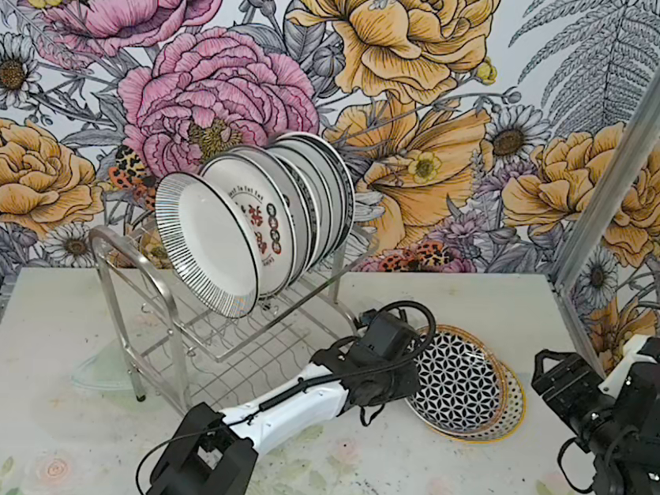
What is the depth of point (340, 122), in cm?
101.5
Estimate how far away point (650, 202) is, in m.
1.02
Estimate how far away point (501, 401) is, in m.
1.01
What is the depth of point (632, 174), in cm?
105.1
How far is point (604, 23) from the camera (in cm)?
89.8
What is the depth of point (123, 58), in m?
0.93
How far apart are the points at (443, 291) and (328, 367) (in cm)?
56.1
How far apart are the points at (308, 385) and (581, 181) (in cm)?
74.4
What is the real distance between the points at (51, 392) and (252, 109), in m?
0.60
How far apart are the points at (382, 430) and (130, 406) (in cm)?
43.2
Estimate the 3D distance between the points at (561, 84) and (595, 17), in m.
0.10
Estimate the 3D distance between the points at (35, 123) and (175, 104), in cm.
24.3
